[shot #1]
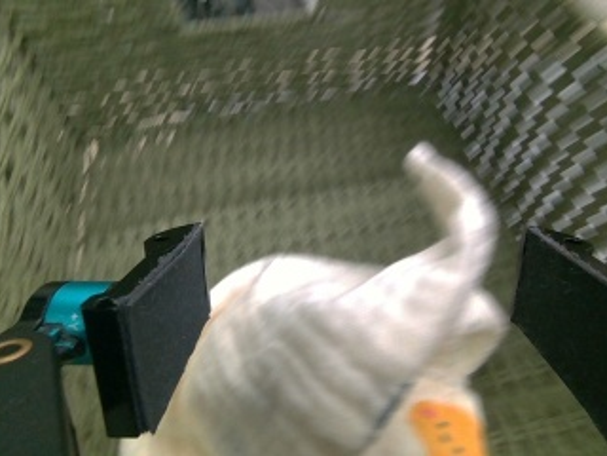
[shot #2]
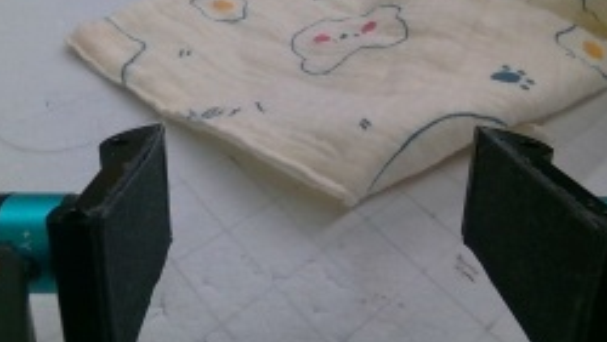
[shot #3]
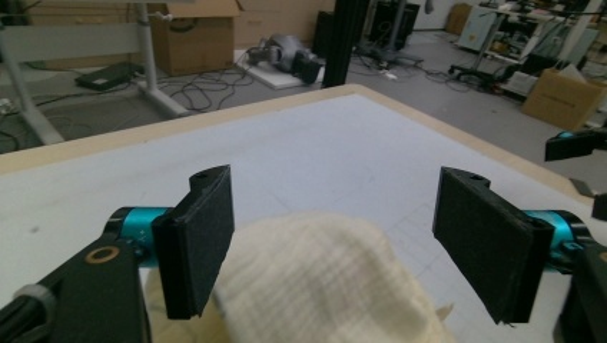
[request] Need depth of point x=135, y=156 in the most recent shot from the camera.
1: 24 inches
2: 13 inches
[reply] 2: 13 inches
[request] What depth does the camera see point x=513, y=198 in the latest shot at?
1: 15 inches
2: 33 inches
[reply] 1: 15 inches
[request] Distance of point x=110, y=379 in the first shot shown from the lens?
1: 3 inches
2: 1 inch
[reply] 1: 3 inches
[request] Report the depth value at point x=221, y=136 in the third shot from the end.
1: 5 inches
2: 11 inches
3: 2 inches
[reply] 2: 11 inches
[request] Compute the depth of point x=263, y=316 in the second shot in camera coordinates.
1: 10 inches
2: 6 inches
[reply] 2: 6 inches
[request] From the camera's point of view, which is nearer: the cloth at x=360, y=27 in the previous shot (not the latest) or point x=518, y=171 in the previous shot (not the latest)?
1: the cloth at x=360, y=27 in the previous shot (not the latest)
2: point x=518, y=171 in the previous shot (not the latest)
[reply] 2: point x=518, y=171 in the previous shot (not the latest)
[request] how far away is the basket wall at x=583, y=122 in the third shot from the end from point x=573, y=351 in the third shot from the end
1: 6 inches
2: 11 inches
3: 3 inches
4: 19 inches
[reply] 1: 6 inches
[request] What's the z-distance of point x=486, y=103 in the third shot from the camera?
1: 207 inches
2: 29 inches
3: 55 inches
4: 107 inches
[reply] 4: 107 inches
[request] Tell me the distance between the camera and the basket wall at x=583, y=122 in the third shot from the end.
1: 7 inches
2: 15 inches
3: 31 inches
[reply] 1: 7 inches
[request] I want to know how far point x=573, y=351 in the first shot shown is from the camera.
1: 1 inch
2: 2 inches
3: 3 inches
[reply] 3: 3 inches
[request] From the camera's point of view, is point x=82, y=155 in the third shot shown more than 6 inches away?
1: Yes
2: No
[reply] 1: Yes
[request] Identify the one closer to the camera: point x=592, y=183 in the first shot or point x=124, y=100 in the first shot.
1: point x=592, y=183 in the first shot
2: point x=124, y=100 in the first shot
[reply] 1: point x=592, y=183 in the first shot
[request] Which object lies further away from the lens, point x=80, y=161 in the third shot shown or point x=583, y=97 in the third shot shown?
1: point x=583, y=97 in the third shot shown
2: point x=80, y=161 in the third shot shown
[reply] 1: point x=583, y=97 in the third shot shown
